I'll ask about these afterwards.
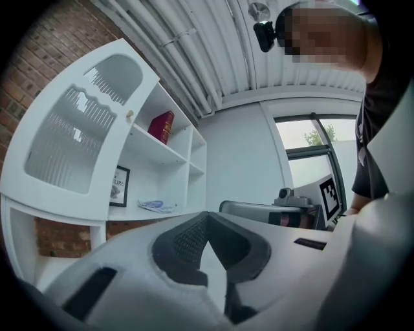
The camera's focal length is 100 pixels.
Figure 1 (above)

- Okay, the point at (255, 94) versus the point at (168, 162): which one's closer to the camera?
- the point at (168, 162)
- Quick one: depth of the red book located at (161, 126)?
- 52.8 centimeters
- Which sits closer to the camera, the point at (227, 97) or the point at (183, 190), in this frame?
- the point at (183, 190)
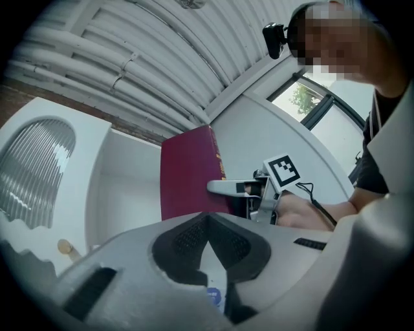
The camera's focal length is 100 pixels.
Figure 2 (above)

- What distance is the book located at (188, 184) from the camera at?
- 22.3 centimeters
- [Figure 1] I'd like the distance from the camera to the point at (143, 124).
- 56.8 centimeters
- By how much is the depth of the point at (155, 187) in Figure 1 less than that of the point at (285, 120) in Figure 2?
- 15.9 centimeters
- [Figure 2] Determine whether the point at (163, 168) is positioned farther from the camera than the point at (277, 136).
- no
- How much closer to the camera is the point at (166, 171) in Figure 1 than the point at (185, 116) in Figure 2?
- 67.9 centimeters
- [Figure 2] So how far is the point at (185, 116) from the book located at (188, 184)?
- 136.8 centimeters
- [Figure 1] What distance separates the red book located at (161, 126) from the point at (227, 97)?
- 134.5 centimeters
